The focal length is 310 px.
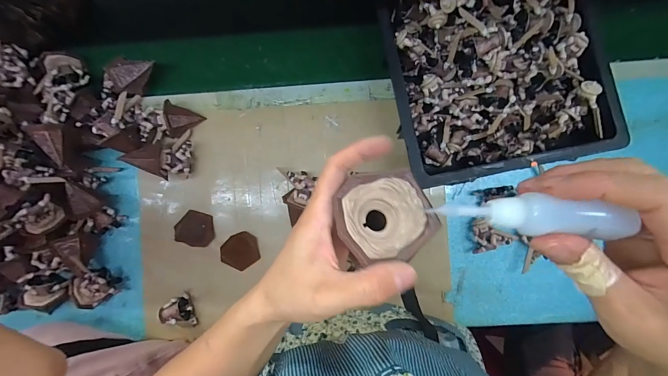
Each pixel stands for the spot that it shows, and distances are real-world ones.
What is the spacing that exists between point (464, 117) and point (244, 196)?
395mm

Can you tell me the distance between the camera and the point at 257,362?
24.7 cm

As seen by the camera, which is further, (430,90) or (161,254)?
(161,254)

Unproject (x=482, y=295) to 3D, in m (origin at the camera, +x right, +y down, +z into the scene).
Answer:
(0.260, 0.188, 0.544)

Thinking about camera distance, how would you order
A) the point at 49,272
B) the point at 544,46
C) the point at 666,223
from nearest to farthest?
the point at 666,223 < the point at 544,46 < the point at 49,272

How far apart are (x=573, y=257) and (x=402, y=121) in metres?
0.339

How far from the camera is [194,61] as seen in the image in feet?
1.942

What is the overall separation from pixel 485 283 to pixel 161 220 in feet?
1.932

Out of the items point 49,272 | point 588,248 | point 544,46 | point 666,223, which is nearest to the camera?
point 666,223

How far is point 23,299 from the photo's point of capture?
1.720 ft

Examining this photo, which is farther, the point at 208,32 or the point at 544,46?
the point at 208,32

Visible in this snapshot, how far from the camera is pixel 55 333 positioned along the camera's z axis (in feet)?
1.479

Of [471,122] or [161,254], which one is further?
[161,254]

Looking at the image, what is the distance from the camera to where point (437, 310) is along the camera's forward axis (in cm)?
53.9

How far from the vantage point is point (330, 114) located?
551mm

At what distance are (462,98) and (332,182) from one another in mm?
382

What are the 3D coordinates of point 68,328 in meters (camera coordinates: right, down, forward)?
(-0.408, 0.217, 0.478)

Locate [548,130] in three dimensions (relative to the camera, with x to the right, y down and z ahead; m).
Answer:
(0.324, -0.088, 0.470)

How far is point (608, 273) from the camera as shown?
15.4 cm

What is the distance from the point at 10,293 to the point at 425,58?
0.814m

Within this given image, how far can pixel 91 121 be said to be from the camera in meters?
0.486

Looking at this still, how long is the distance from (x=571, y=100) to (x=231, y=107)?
0.563 metres

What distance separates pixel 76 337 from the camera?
0.460m
